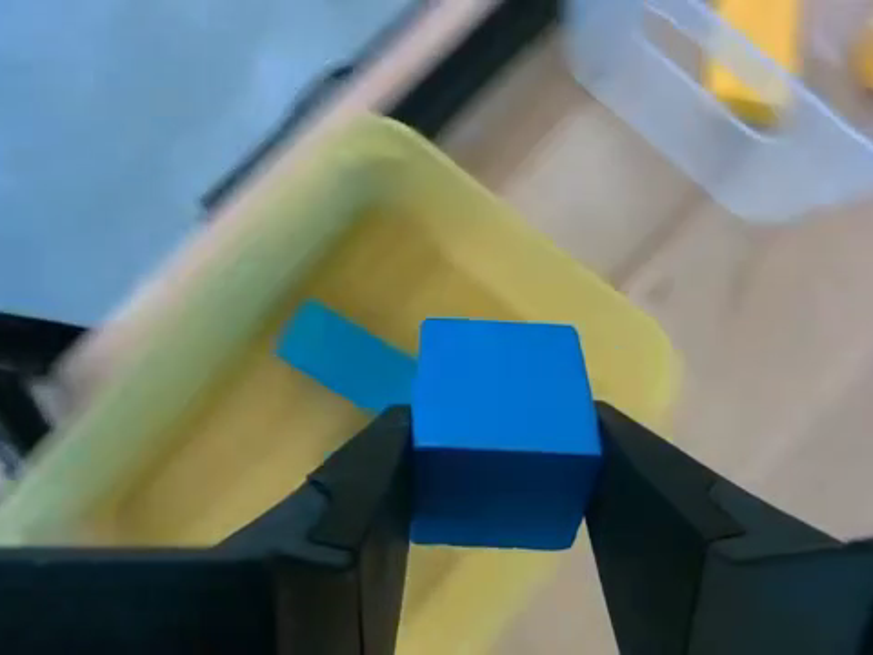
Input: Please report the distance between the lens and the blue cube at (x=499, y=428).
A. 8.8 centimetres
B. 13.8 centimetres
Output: A
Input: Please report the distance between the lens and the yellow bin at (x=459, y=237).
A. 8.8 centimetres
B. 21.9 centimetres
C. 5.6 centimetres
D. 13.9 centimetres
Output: B
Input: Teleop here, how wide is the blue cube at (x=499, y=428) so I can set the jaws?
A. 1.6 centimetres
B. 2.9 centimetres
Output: B
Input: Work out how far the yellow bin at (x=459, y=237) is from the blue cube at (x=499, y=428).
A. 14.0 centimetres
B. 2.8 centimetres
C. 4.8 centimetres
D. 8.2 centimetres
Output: A
